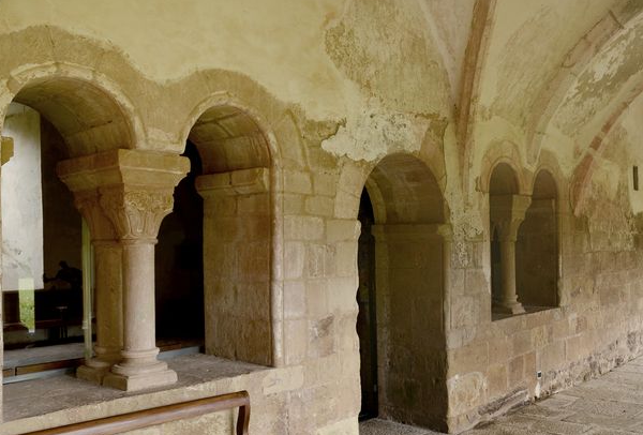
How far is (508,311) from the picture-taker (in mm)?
5751

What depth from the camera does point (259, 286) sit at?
3.53 metres

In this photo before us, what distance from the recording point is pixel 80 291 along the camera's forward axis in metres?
4.42

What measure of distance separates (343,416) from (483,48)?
8.62ft

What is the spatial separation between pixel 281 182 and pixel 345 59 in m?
0.94

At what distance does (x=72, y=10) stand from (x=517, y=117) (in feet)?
12.9

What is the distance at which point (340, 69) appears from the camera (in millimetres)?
3913

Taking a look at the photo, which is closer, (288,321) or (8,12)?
(8,12)

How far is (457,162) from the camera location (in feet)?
16.0

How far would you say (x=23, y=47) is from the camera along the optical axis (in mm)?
2508

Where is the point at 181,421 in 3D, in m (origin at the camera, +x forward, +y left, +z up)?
(2.97, 0.62, -0.90)

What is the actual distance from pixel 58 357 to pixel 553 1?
4.07 metres

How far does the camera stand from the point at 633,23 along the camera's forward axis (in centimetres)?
551

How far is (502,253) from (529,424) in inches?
62.0

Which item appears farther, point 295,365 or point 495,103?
point 495,103

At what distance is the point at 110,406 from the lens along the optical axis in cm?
269

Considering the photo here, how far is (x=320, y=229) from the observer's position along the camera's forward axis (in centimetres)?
376

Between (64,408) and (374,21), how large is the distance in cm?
281

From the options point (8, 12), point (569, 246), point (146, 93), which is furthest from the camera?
point (569, 246)

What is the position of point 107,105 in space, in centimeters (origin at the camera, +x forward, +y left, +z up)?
(286, 91, 48)

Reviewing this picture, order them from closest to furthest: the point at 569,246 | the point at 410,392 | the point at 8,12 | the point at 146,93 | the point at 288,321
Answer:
the point at 8,12, the point at 146,93, the point at 288,321, the point at 410,392, the point at 569,246

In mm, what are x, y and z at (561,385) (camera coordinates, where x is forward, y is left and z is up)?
(6185, -2171, -1521)

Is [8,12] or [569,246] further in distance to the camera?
[569,246]
